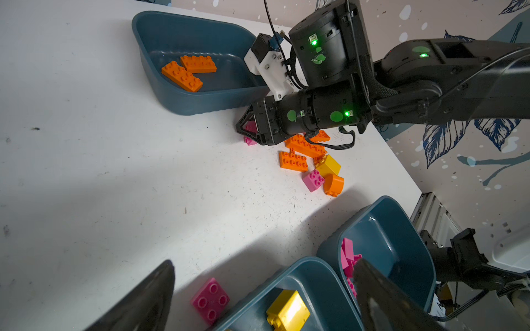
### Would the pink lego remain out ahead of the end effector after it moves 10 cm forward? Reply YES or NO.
NO

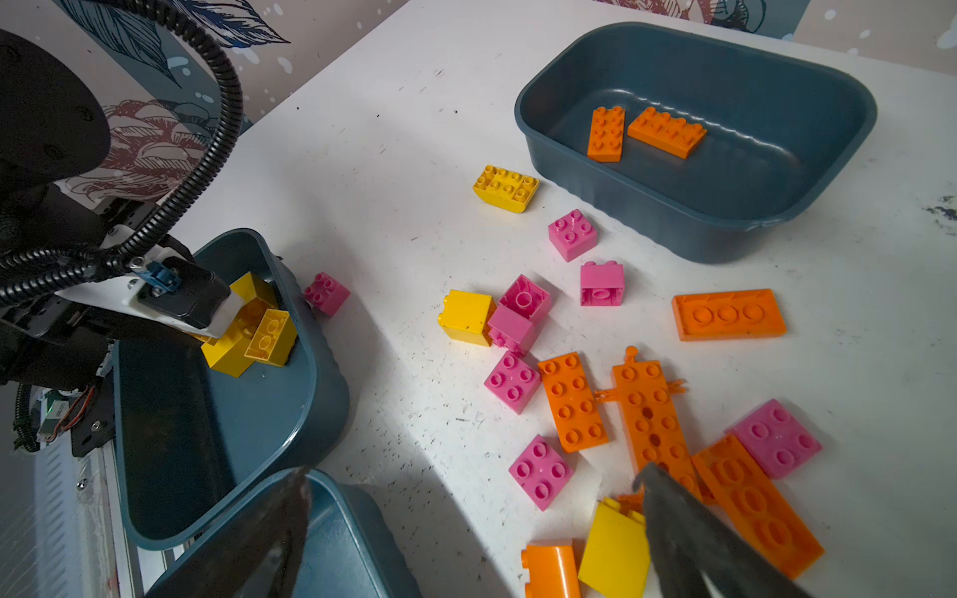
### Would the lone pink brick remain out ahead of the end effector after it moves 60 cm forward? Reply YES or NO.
NO

